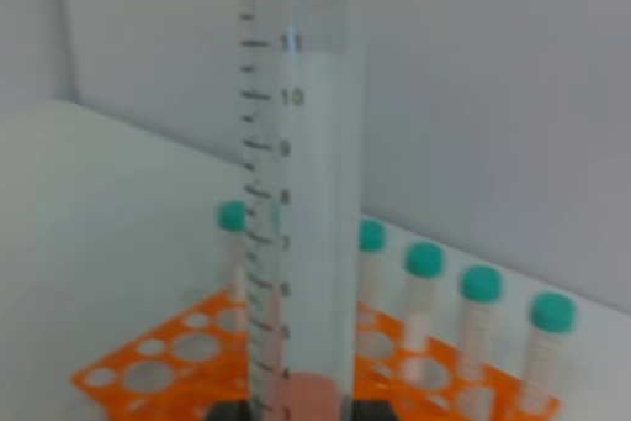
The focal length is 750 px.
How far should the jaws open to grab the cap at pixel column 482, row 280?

23 millimeters

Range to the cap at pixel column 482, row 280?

439 millimeters

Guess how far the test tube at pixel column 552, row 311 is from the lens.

414 millimeters

